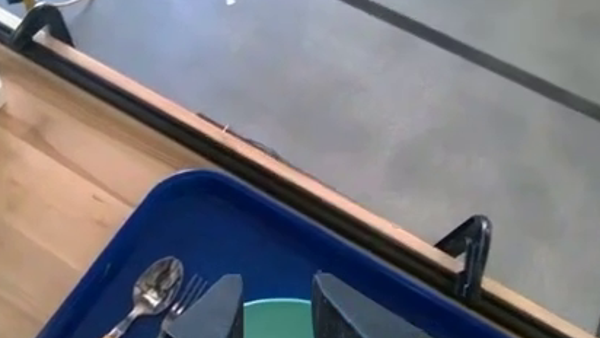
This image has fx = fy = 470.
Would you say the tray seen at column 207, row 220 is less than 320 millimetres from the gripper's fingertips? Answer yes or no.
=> no
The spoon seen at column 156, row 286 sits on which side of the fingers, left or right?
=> left
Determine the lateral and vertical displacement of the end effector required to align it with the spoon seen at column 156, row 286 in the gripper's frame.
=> left by 0.093 metres, down by 0.183 metres
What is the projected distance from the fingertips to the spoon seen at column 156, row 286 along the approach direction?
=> 0.327 metres
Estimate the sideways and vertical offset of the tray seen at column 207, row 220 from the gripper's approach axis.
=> left by 0.044 metres, down by 0.136 metres
